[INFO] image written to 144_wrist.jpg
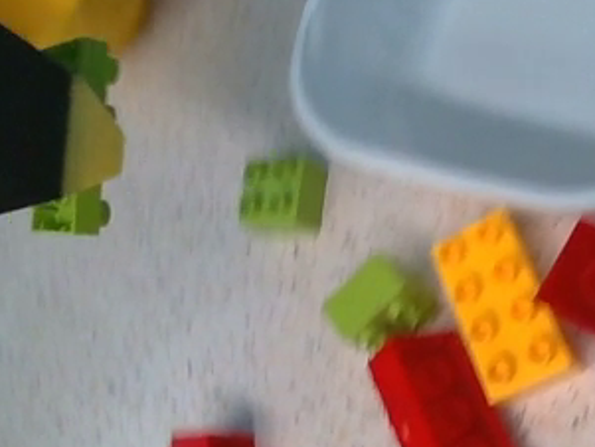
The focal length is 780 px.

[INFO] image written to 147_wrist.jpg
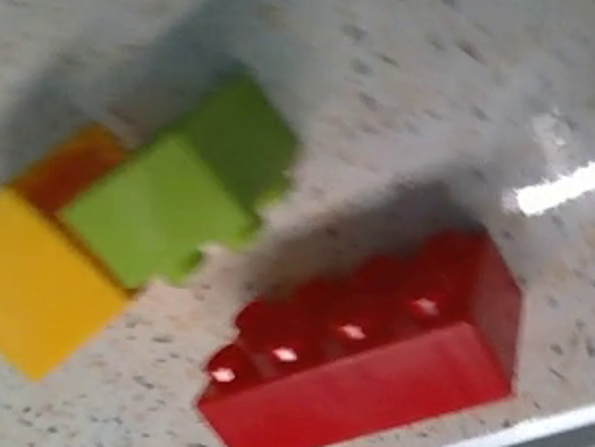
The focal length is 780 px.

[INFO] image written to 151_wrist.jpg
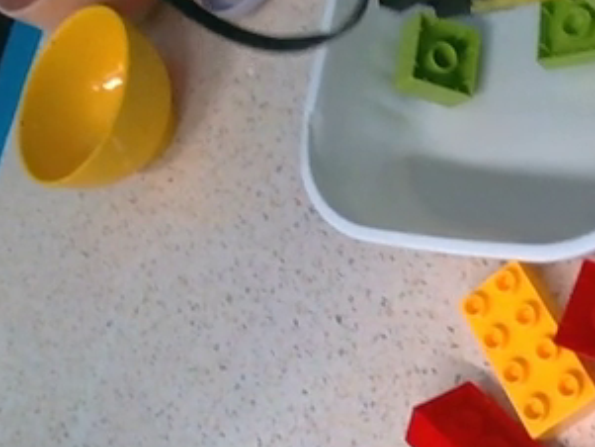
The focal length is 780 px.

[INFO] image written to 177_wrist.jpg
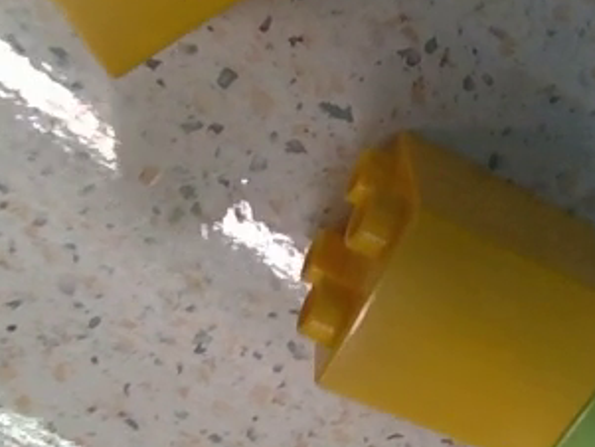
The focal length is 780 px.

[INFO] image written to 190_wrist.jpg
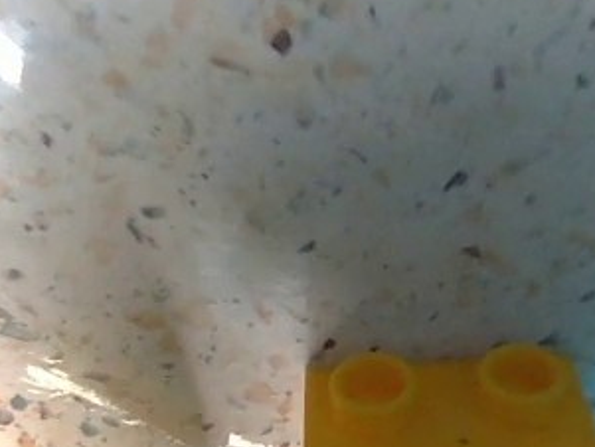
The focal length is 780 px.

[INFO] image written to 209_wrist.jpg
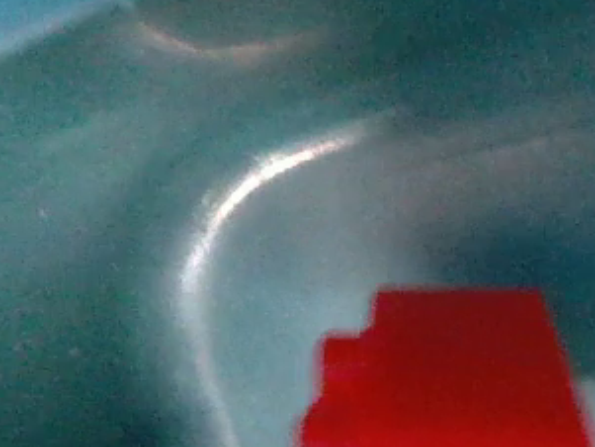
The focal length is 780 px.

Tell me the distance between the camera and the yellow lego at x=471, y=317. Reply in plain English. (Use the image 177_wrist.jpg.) Relative to the camera, the yellow lego at x=471, y=317 sits at a depth of 104 millimeters.
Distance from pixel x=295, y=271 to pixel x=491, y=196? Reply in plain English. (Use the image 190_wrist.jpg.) The distance from pixel x=491, y=196 to pixel x=295, y=271 is 22 millimeters.
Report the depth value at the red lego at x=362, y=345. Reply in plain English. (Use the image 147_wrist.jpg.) The depth of the red lego at x=362, y=345 is 141 millimeters.
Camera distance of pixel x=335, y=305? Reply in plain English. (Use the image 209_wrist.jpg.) The camera sees pixel x=335, y=305 at a depth of 120 millimeters.
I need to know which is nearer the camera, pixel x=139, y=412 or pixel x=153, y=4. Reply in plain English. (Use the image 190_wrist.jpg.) Looking at pixel x=139, y=412 and pixel x=153, y=4, what sits nearer the lens is pixel x=153, y=4.
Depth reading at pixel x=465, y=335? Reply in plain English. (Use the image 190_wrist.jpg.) The image puts pixel x=465, y=335 at a depth of 88 millimeters.
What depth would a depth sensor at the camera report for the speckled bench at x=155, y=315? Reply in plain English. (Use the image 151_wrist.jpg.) The camera is separated from the speckled bench at x=155, y=315 by 471 millimeters.
